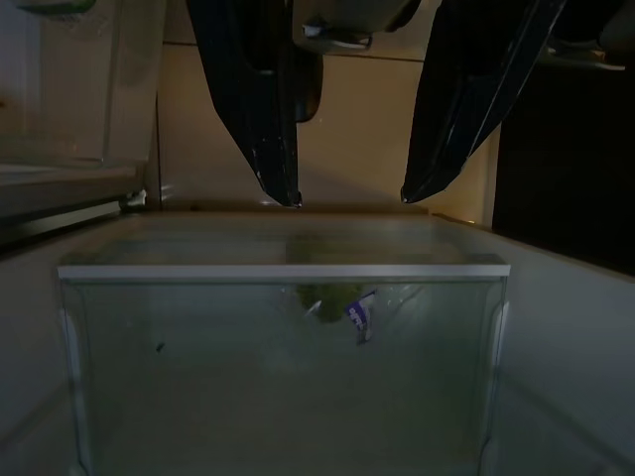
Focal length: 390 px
<question>Estimate depth: pixel (485, 432). No need to be exact. Use a full sentence.</question>
<answer>Relative to the camera, pixel (485, 432) sits at a depth of 461mm.</answer>
<question>Estimate depth: pixel (448, 450). No need to be exact. Use a full sentence.</question>
<answer>Relative to the camera, pixel (448, 450) sits at a depth of 475mm.</answer>
<question>Estimate depth: pixel (496, 407). No need to be exact. Use a full sentence.</question>
<answer>Relative to the camera, pixel (496, 407) sits at a depth of 449mm.</answer>
<question>Estimate depth: pixel (482, 204). No need to be exact. Use a full sentence.</question>
<answer>Relative to the camera, pixel (482, 204) sits at a depth of 737mm.</answer>
<question>Estimate depth: pixel (531, 373). No need to be exact. Use a full sentence.</question>
<answer>Relative to the camera, pixel (531, 373) sits at a depth of 393mm.</answer>
<question>Estimate depth: pixel (92, 389). No need to be exact. Use a full sentence.</question>
<answer>Relative to the camera, pixel (92, 389) sits at a depth of 413mm.</answer>
<question>Work out how far pixel (164, 185) is from the camera's viewpoint. No need to be exact. Use a full sentence.</question>
<answer>The z-distance from the camera to pixel (164, 185) is 669mm.</answer>
